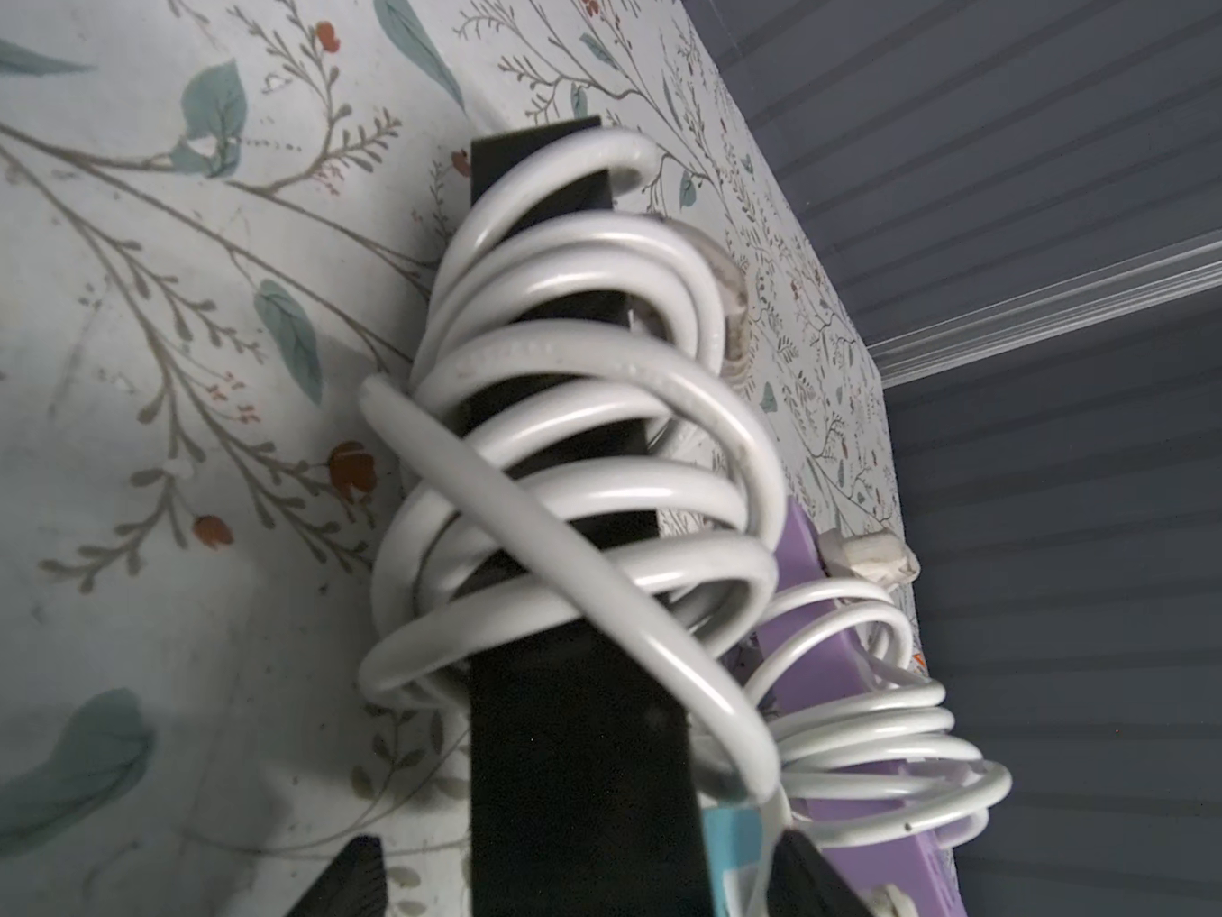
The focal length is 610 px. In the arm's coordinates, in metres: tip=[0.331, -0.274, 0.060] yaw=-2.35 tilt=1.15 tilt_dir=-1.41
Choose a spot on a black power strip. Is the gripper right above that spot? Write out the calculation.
Black power strip: at (572, 747)
Spot straight below the gripper: (406, 844)
Offset right in the image ≈ -0.017 m (measured in the arm's xy plane; from this camera angle, the point appears right of the landing spot)
Offset up in the image ≈ 0.016 m
Image right, in the arm's axes = (cos(yaw), sin(yaw)) = (cos(-2.35), sin(-2.35)) = (-0.703, -0.711)
Image up, in the arm's axes = (-sin(yaw), cos(yaw)) = (0.711, -0.703)
Move = offset right · image right + offset up · image up = -0.017 · (-0.703, -0.711) + 0.016 · (0.711, -0.703) = (0.023, 0.001) m
New position = tip + move = (0.331, -0.274) + (0.023, 0.001) = (0.354, -0.273) m
Length of the move = √(0.023² + 0.001²) = 0.023 m
Lined up (within 0.02 m)? 0.023 ≥ 0.02, so no
